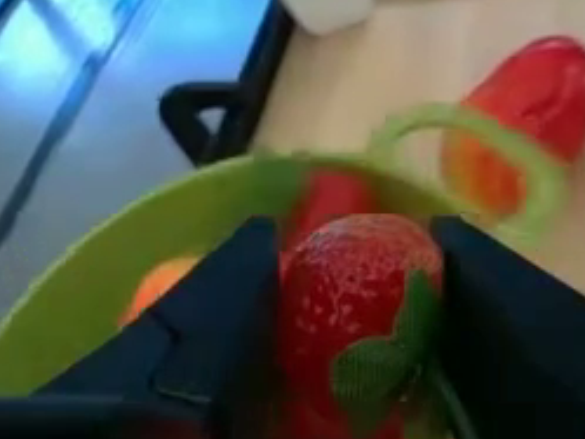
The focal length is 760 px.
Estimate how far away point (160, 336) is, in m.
0.068
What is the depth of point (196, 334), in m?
0.069
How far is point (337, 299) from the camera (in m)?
0.090
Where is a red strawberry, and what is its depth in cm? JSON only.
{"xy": [337, 196], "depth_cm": 18.3}
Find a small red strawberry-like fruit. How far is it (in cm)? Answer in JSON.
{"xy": [358, 299], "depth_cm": 9.0}
